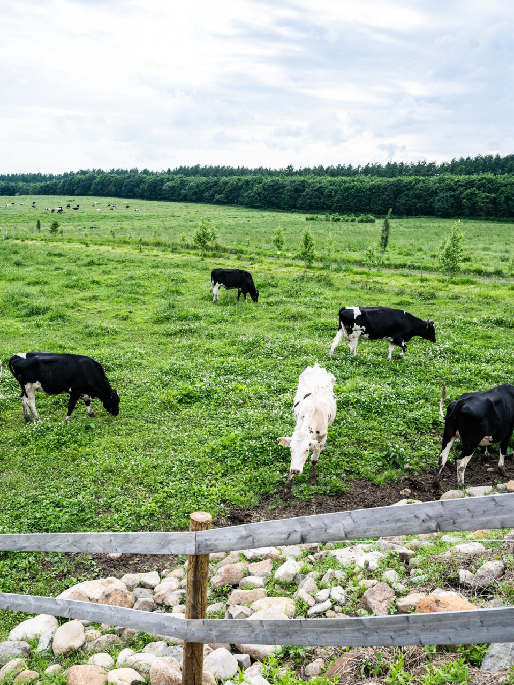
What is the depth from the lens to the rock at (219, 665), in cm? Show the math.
Edges: (211, 652), (231, 676)
Physical size across the line of sight ≈ 28.8 cm
Apparent size = √((231 - 211)² + (676 - 652)²) = 31 px
Focal length ≈ 500 px
Depth = focal length × physical size / apparent size = 500 × 28.8 / 31 = 464.5 cm
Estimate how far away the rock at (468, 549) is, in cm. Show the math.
Edges: (450, 552), (485, 547)
Physical size across the line of sight ≈ 40.1 cm
Apparent size = √((485 - 450)² + (552 - 547)²) = 35 px
Depth = focal length × physical size / apparent size = 500 × 40.1 / 35 = 572.9 cm
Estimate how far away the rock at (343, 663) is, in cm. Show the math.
Edges: (326, 677), (365, 650)
Physical size across the line of sight ≈ 40.9 cm
Apparent size = √((365 - 326)² + (677 - 650)²) = 47 px
Depth = focal length × physical size / apparent size = 500 × 40.9 / 47 = 435.1 cm
